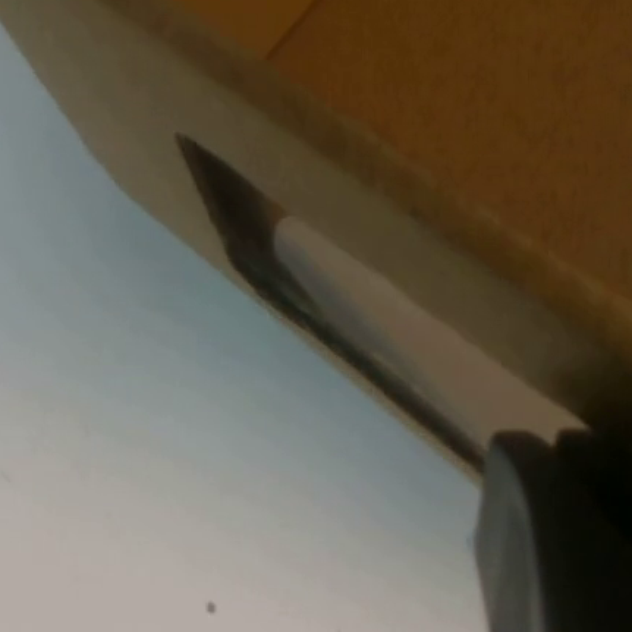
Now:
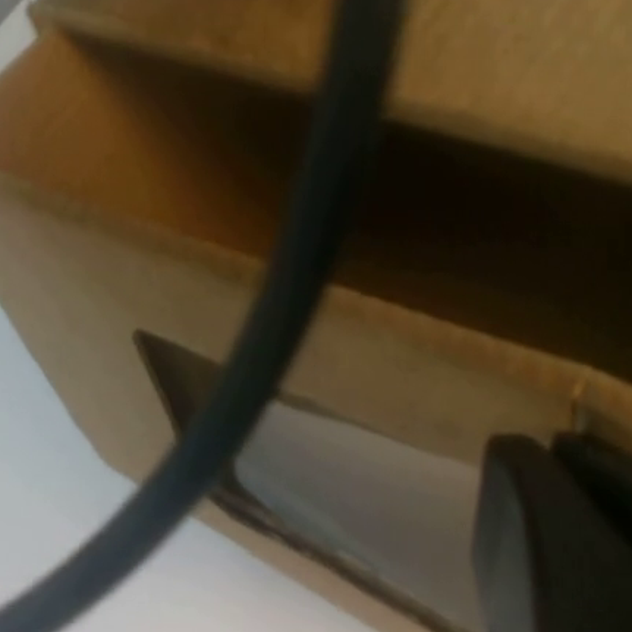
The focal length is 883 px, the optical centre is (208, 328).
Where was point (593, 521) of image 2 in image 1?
on the gripper
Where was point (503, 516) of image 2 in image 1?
on the gripper
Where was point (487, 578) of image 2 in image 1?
on the gripper
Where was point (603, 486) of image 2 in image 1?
on the gripper
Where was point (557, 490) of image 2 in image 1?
on the gripper
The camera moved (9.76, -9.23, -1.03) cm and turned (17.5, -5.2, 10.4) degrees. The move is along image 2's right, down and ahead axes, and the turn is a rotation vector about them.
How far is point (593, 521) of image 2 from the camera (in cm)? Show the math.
In image 1: it moves with the camera, so can't triangulate
Depth by eye ~ 8.8 cm
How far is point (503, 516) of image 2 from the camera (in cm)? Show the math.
In image 1: it moves with the camera, so can't triangulate
Depth by eye ~ 10.6 cm
